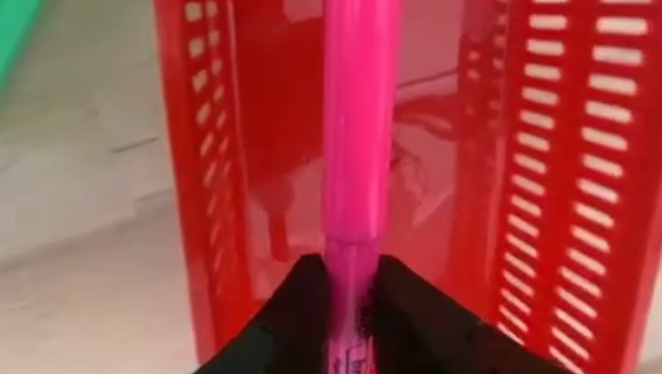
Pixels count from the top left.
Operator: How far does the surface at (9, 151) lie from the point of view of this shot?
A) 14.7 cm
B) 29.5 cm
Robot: A
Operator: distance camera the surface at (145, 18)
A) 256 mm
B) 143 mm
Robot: B
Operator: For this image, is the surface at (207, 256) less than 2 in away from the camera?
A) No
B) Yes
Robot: A
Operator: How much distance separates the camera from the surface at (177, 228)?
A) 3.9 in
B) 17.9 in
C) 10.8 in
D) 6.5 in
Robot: D
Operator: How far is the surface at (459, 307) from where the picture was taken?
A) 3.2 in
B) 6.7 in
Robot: A
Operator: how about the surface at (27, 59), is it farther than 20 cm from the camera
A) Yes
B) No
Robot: B
